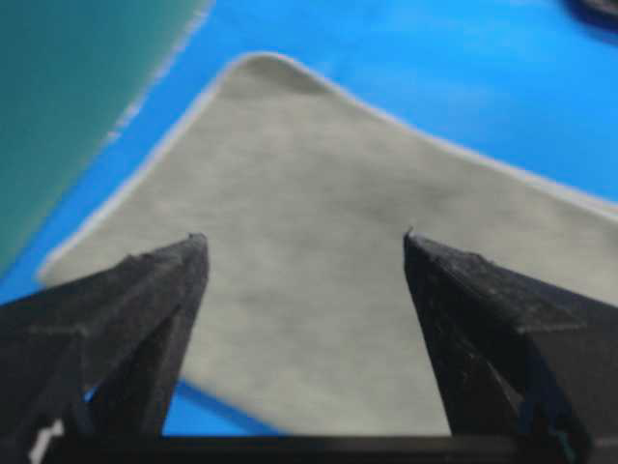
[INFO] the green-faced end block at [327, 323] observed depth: Green-faced end block not found.
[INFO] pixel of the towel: [319, 164]
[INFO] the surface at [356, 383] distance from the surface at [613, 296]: 168 mm.
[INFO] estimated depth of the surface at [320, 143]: 457 mm.
